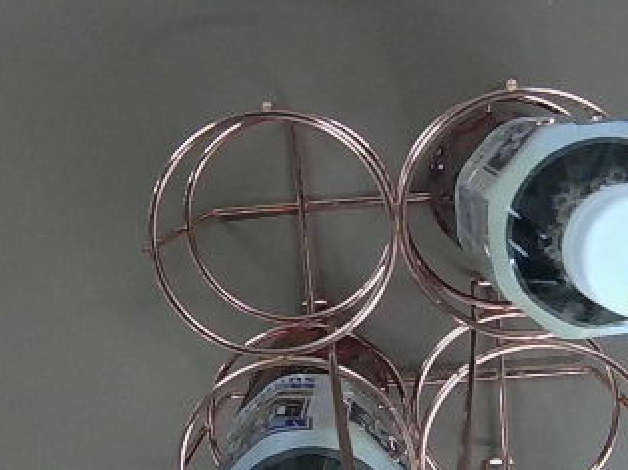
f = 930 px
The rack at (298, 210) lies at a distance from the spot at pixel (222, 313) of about 63 mm.
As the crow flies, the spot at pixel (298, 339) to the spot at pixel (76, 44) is 168 mm.
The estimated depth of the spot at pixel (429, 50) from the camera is 416 mm.
